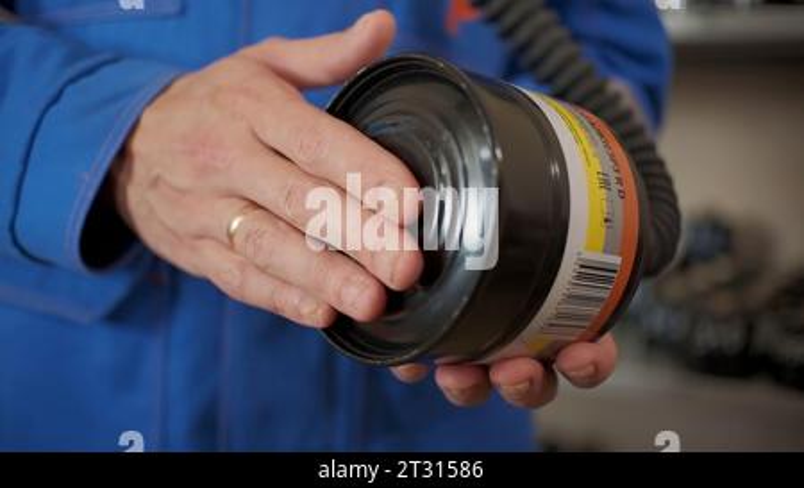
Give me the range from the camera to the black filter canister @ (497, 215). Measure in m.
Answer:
0.374 metres.
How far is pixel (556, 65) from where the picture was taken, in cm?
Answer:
54.3 centimetres.
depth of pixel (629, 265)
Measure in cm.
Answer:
42.0 centimetres.
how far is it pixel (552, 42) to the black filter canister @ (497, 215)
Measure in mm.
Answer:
196 millimetres.
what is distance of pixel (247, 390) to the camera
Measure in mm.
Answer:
527 millimetres.
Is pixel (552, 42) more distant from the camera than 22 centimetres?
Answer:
Yes.
